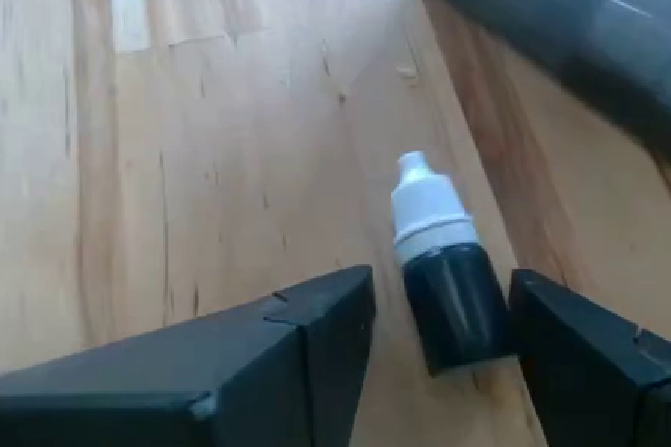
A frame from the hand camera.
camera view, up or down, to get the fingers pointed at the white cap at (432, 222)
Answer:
up
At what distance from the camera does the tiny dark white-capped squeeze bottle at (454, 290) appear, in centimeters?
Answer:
~9.7 cm
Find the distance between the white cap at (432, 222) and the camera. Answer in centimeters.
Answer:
~10.3 cm
